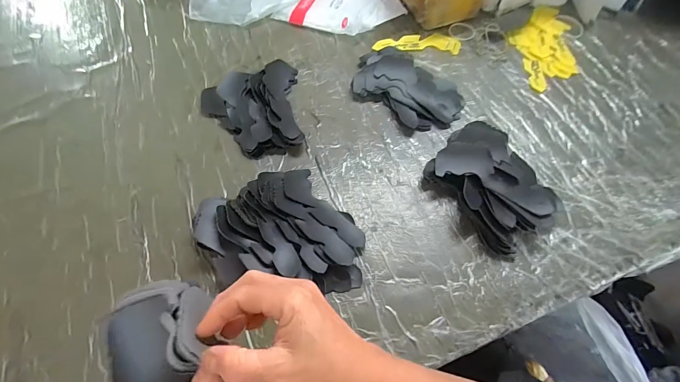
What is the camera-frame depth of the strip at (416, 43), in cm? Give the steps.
Edge pixels: (377, 41), (461, 45)
Physical span across the view ≈ 14.5 cm
Span in pixels = √((461 − 377)² + (45 − 41)²) = 84 px
Focal length ≈ 360 px
Distance = focal length × physical span ÷ span in pixels = 360 × 14.5 ÷ 84 = 62.1 cm
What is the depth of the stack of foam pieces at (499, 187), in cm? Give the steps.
Edge pixels: (452, 133), (541, 230)
Physical span across the view ≈ 17.0 cm
Span in pixels = √((541 − 452)² + (230 − 133)²) = 132 px
Distance = focal length × physical span ÷ span in pixels = 360 × 17.0 ÷ 132 = 46.4 cm
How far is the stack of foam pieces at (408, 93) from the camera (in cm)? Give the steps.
Edge pixels: (359, 58), (458, 119)
Physical span across the view ≈ 18.0 cm
Span in pixels = √((458 − 359)² + (119 − 58)²) = 116 px
Distance = focal length × physical span ÷ span in pixels = 360 × 18.0 ÷ 116 = 55.9 cm
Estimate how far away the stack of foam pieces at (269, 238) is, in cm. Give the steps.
Edge pixels: (193, 235), (365, 235)
Physical span across the view ≈ 21.1 cm
Span in pixels = 365 − 193 = 172 px
Distance = focal length × physical span ÷ span in pixels = 360 × 21.1 ÷ 172 = 44.2 cm
